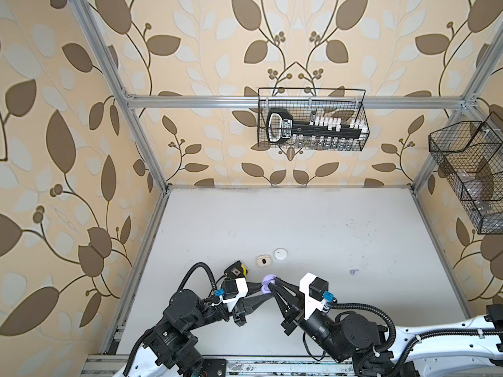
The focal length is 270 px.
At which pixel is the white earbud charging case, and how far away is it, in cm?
(281, 254), 98.4 cm
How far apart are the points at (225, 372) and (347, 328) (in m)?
0.473
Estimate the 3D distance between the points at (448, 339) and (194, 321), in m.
0.475
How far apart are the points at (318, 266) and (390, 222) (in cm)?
38.0
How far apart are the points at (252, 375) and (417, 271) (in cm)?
66.3
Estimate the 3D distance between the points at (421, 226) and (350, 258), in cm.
35.7
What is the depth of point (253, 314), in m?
0.624
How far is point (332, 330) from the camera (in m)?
0.528
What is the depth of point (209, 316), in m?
0.577
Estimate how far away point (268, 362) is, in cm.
78.0
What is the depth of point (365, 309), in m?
0.427
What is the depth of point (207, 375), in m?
0.742
